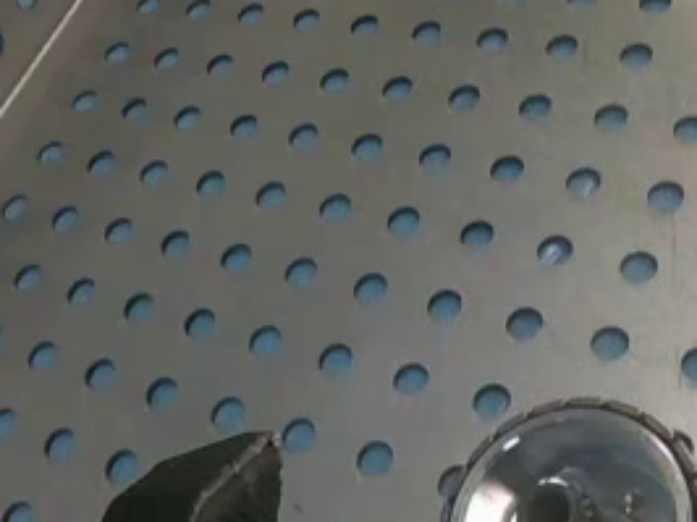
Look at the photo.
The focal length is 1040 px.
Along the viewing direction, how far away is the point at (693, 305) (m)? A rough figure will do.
0.16 m
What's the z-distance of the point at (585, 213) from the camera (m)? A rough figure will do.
0.17 m
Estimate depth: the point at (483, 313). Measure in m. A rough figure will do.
0.17 m
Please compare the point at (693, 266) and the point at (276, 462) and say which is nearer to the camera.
the point at (276, 462)
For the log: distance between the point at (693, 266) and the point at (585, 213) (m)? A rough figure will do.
0.02 m
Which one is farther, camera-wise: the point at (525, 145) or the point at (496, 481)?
the point at (525, 145)
